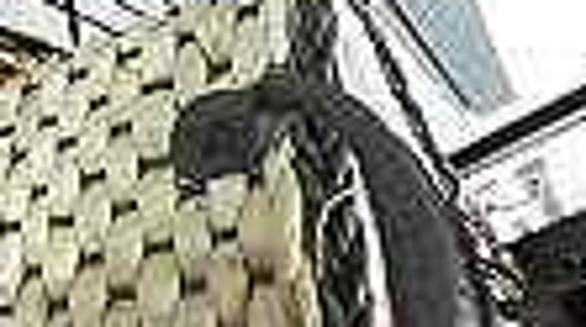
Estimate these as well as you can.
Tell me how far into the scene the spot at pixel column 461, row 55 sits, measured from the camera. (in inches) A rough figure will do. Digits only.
44
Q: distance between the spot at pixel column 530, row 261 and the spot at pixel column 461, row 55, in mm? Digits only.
1204
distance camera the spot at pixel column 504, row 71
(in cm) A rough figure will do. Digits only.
126
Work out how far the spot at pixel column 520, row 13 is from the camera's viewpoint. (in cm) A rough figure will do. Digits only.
111
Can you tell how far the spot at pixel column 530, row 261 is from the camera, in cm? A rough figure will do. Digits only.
196
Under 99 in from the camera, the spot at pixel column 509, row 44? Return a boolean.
True
